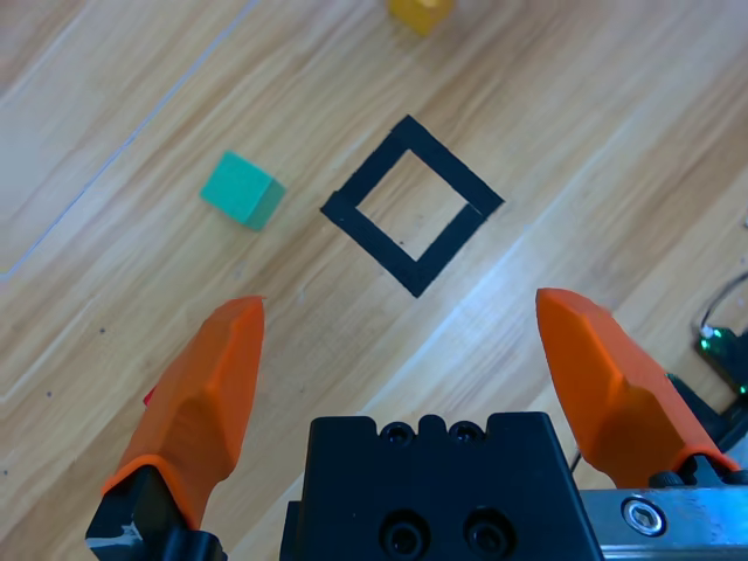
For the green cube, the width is 5.1 centimetres.
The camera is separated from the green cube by 32.3 centimetres.
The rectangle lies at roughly 35.8 centimetres from the camera.
